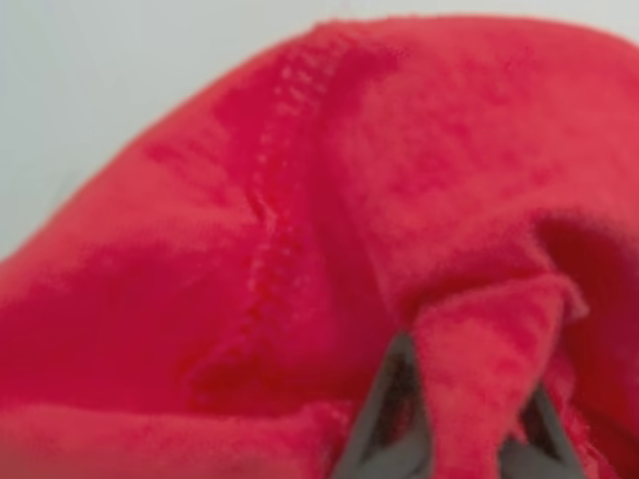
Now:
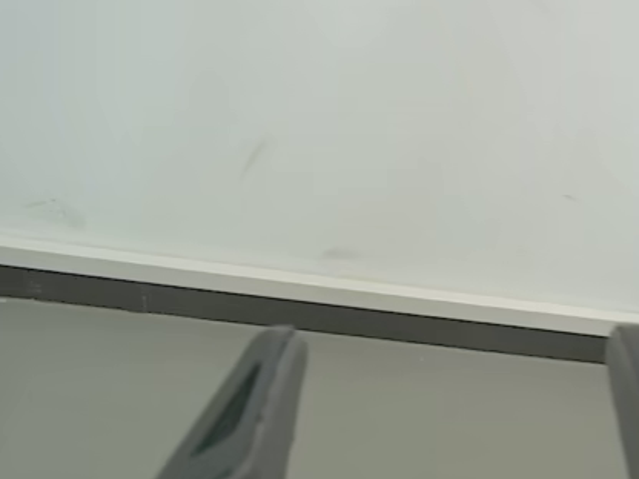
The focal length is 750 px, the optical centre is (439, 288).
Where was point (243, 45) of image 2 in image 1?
[43, 75]
